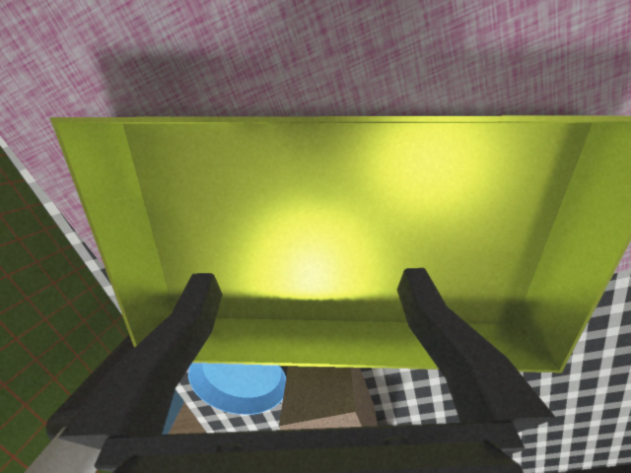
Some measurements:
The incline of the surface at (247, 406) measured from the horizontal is 61 deg.
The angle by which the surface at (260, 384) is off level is 0 deg.
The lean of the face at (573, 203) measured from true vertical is 0 deg.
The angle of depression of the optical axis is 67 deg.
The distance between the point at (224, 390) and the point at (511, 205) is 31 centimeters.
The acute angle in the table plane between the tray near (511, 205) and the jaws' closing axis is 1 deg.
